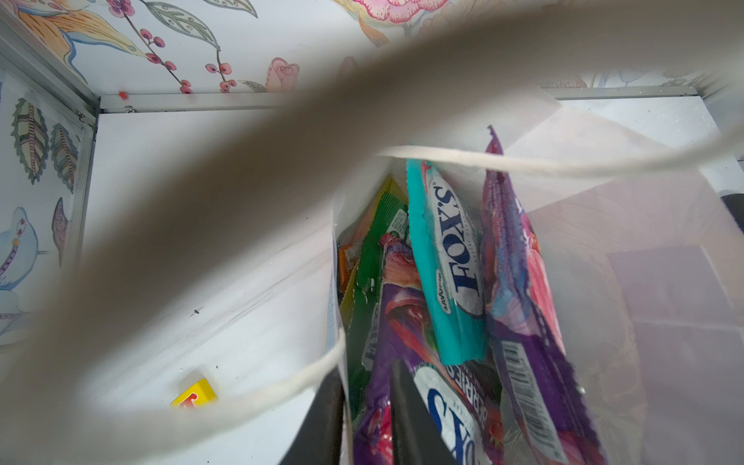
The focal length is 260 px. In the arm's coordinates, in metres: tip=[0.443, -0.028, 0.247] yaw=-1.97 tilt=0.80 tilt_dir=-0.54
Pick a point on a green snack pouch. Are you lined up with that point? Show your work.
Green snack pouch: at (391, 214)
Where the gripper would land if lowered straight down: (358, 365)
Error right in the picture ≈ 0.032 m
Error up in the picture ≈ 0.093 m
Picture right, in the arm's axes = (cos(yaw), sin(yaw)) = (cos(-1.97), sin(-1.97)) = (-0.389, -0.921)
Picture up, in the arm's axes = (-sin(yaw), cos(yaw)) = (0.921, -0.389)
Move = error right × picture right + error up × picture up = 0.032 × (-0.389, -0.921) + 0.093 × (0.921, -0.389) = (0.073, -0.066) m
Goal = tip + move = (0.443, -0.028) + (0.073, -0.066) = (0.516, -0.094) m
Length of the move = √(0.073² + (-0.066)²) = 0.098 m
Lined up (within 0.02 m)? 0.098 ≥ 0.02, so no
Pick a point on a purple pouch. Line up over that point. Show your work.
Purple pouch: at (536, 370)
Where the gripper would land if lowered straight down: (358, 365)
Error right in the picture ≈ 0.063 m
Error up in the picture ≈ 0.000 m
Picture right, in the arm's axes = (cos(yaw), sin(yaw)) = (cos(-1.97), sin(-1.97)) = (-0.389, -0.921)
Picture up, in the arm's axes = (-sin(yaw), cos(yaw)) = (0.921, -0.389)
Move = error right × picture right + error up × picture up = 0.063 × (-0.389, -0.921) + 0.000 × (0.921, -0.389) = (-0.025, -0.058) m
Goal = tip + move = (0.443, -0.028) + (-0.025, -0.058) = (0.418, -0.086) m
Length of the move = √((-0.025)² + (-0.058)²) = 0.063 m
Lined up to begin with (within 0.02 m)? 0.063 ≥ 0.02, so no
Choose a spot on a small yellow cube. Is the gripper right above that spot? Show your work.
Small yellow cube: at (200, 394)
Where the gripper would land if lowered straight down: (358, 365)
Error right in the picture ≈ -0.141 m
Error up in the picture ≈ -0.047 m
Picture right, in the arm's axes = (cos(yaw), sin(yaw)) = (cos(-1.97), sin(-1.97)) = (-0.389, -0.921)
Picture up, in the arm's axes = (-sin(yaw), cos(yaw)) = (0.921, -0.389)
Move = error right × picture right + error up × picture up = -0.141 × (-0.389, -0.921) + (-0.047) × (0.921, -0.389) = (0.012, 0.148) m
Goal = tip + move = (0.443, -0.028) + (0.012, 0.148) = (0.455, 0.120) m
Length of the move = √(0.012² + 0.148²) = 0.148 m
Lined up (within 0.02 m)? 0.148 ≥ 0.02, so no
